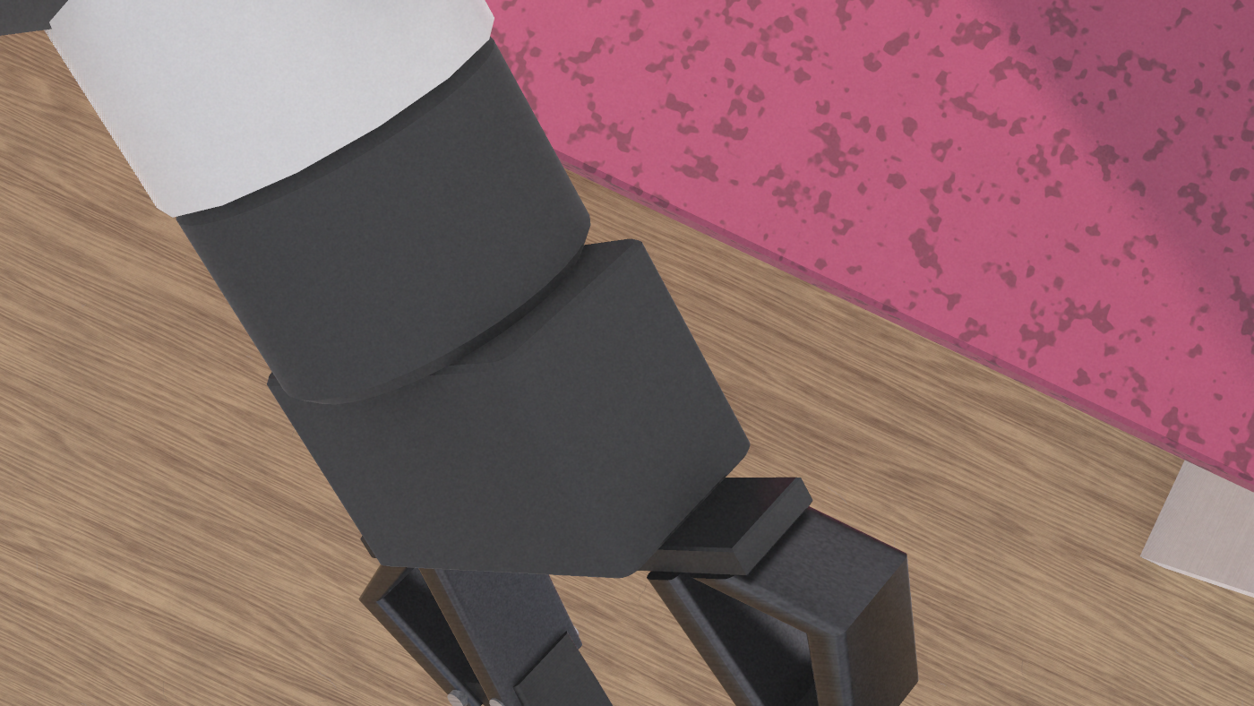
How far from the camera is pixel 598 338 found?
351mm

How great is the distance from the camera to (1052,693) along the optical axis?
1.53 meters

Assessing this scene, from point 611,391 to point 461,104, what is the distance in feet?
0.18

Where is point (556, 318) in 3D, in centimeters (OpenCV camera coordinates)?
(-1.2, -0.6, 34.6)

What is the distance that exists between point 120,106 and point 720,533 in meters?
0.12

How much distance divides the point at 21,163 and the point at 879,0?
1.01 meters

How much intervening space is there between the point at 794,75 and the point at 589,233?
852 millimetres

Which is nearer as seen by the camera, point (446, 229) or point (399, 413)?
point (446, 229)

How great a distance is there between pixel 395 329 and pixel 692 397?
0.06m

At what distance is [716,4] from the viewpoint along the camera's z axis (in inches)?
26.97

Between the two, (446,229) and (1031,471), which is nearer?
(446,229)

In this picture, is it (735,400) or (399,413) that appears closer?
(399,413)

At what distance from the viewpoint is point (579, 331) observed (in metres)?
0.35

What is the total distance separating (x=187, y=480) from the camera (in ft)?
5.02

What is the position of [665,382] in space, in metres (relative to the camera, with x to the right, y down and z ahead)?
(0.007, 0.005, 0.361)

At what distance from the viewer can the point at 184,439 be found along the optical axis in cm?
153.0

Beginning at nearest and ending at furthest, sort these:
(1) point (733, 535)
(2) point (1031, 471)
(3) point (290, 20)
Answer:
(3) point (290, 20) → (1) point (733, 535) → (2) point (1031, 471)

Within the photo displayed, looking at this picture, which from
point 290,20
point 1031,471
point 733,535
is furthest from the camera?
point 1031,471

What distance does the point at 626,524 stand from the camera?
0.35 m

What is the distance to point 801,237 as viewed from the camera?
684mm

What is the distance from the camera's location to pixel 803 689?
374mm

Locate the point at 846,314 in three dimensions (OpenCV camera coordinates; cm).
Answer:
(16.6, -2.9, 153.2)

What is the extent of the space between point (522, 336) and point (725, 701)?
1.21 meters
